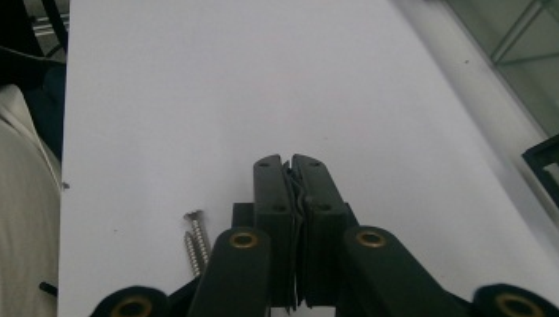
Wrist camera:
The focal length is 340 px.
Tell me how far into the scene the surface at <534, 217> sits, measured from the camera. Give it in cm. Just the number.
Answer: 12.2
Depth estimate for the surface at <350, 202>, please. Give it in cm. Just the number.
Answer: 12.3
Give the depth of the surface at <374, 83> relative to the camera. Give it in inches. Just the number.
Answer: 5.9
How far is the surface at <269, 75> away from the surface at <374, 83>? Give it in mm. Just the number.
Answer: 45
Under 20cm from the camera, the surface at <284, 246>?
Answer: Yes.
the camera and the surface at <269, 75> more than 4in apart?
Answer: Yes.
